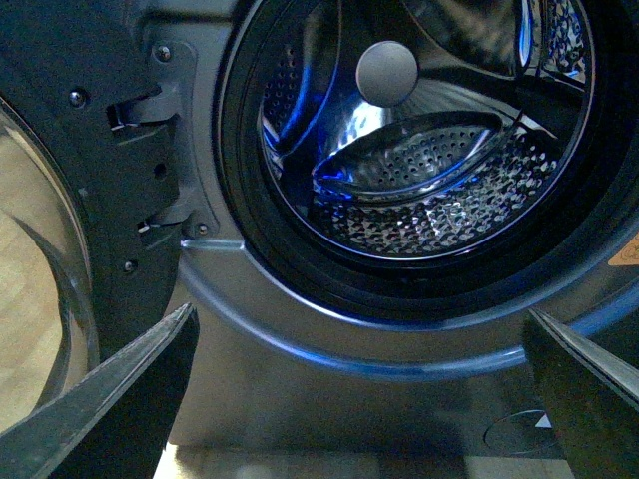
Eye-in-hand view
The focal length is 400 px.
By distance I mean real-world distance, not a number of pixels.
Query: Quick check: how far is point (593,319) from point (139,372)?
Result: ~45.6 centimeters.
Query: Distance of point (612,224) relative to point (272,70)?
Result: ~33.1 centimeters.
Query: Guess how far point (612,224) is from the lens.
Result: ~36.2 centimeters.
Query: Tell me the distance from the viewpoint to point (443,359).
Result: ~45.2 centimeters.
